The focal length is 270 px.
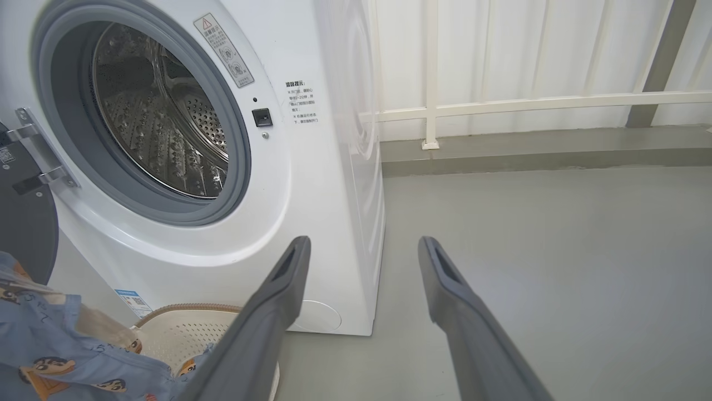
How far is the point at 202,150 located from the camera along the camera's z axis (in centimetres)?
68.0

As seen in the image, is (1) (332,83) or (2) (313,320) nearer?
(1) (332,83)

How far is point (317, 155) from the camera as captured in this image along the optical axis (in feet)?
1.140

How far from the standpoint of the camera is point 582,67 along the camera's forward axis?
3.244 ft

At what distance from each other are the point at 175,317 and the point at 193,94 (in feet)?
1.771

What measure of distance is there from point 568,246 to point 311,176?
2.357ft

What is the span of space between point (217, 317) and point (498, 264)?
0.656 m

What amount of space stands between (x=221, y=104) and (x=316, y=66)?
0.141 m

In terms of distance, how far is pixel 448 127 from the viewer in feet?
4.008

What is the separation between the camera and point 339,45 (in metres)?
0.332

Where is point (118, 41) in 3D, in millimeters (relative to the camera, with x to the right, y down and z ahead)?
(-422, -283, 450)

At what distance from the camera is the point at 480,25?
3.147 feet

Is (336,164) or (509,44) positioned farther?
(509,44)

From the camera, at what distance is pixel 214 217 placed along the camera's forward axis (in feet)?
1.506

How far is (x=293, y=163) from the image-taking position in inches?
14.14

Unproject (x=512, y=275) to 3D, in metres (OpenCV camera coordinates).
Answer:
(0.372, 0.177, 0.658)

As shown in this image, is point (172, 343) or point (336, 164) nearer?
point (336, 164)
